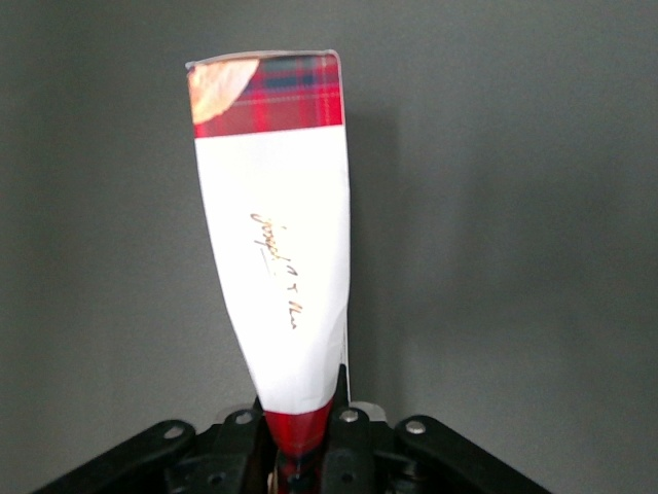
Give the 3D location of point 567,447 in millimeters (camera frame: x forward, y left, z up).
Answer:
(195, -116, -96)

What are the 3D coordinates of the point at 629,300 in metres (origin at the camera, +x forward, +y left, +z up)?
(0.182, -0.137, -0.022)

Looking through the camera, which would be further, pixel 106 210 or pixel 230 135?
pixel 106 210

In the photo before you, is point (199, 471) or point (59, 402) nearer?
point (199, 471)

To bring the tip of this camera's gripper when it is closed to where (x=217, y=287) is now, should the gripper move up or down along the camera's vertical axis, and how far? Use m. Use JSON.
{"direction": "up", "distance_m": 0.034}

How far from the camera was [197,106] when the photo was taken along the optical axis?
0.325 ft

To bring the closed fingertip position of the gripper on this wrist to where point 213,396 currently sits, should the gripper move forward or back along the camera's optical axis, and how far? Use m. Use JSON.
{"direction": "forward", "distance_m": 0.056}

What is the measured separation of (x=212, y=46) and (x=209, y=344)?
15.3 cm

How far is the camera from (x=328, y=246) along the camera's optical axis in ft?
0.348

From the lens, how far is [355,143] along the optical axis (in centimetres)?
19.2

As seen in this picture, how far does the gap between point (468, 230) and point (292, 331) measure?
11.6 cm

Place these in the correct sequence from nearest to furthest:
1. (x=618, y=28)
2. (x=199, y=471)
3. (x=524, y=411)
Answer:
(x=199, y=471)
(x=618, y=28)
(x=524, y=411)

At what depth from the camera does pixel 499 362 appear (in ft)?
0.638

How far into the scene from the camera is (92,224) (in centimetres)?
21.8

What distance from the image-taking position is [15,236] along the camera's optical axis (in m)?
0.225

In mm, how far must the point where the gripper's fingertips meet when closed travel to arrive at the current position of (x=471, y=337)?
87

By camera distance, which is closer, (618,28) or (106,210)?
(618,28)

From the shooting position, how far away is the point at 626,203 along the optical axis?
17.7cm

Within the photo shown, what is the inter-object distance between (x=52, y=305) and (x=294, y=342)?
192mm

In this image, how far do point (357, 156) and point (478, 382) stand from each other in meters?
0.126

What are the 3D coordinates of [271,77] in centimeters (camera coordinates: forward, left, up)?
(9.8, 1.5, 4.3)

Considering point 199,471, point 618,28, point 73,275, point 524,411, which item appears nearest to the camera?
point 199,471

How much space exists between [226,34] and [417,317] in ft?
0.550

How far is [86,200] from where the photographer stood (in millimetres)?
216

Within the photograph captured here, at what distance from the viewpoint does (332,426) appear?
4.37 inches

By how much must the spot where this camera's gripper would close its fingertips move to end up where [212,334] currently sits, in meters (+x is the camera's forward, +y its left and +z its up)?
(0.052, 0.053, 0.008)

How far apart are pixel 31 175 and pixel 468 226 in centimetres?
23.5
